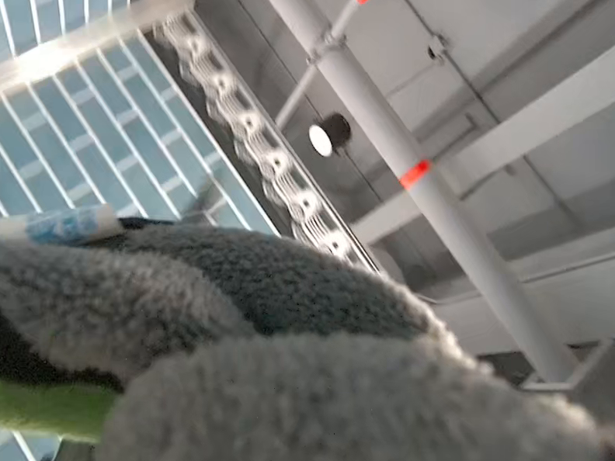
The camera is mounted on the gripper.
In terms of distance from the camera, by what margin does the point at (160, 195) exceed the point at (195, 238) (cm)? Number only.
69.9
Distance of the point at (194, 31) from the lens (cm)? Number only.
86.4
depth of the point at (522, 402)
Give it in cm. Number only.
6.8
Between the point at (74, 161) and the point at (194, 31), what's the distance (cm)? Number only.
29.8
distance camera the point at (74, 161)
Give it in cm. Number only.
73.9
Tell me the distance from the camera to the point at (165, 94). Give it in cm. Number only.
81.6
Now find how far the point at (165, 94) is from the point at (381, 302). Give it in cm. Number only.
80.7
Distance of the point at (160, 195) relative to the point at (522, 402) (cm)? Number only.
75.6
